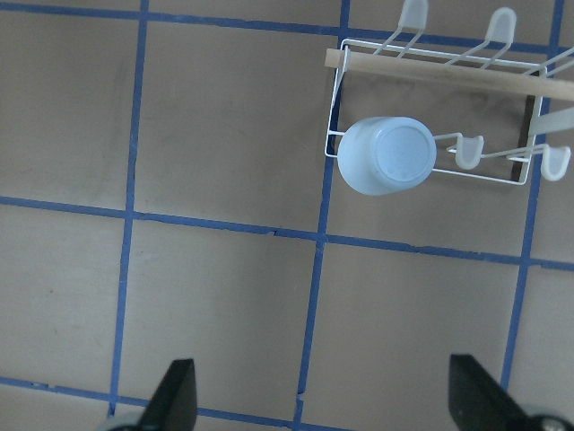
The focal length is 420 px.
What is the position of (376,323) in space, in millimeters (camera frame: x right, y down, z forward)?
(105, 131, 504)

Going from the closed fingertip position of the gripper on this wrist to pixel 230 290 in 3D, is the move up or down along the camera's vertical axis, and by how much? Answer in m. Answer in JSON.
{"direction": "down", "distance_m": 0.035}

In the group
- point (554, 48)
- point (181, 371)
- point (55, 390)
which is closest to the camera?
point (181, 371)

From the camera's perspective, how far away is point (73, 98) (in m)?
0.508

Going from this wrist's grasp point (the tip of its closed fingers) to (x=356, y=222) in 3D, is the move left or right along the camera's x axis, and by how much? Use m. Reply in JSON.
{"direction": "right", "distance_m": 0.069}

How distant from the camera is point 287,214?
0.501m

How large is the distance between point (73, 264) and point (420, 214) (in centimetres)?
43.2

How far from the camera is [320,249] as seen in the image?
50.2cm

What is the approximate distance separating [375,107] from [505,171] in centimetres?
16.6

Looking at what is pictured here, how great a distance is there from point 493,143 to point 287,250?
26.9 cm

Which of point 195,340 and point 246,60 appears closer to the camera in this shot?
point 246,60

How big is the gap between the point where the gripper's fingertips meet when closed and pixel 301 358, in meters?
0.374

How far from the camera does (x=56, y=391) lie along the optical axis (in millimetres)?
542

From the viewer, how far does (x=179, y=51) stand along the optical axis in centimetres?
49.4

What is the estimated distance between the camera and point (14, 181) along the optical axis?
0.523m

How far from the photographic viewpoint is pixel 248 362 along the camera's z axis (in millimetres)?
520

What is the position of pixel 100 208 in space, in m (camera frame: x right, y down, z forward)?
(-0.234, -0.008, 0.518)

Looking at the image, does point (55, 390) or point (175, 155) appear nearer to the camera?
point (175, 155)

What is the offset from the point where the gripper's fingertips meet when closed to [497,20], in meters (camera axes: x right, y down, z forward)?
(0.147, -0.206, 0.156)

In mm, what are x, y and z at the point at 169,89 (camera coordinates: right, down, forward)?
(-142, -151, 499)

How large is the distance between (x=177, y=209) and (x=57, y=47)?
24.4 cm

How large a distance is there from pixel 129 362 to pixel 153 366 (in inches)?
1.26

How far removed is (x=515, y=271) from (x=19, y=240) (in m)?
0.610

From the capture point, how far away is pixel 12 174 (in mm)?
523

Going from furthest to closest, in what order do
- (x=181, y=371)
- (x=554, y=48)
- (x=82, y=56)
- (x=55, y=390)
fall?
(x=55, y=390)
(x=82, y=56)
(x=554, y=48)
(x=181, y=371)

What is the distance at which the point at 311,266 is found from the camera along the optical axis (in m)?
0.504
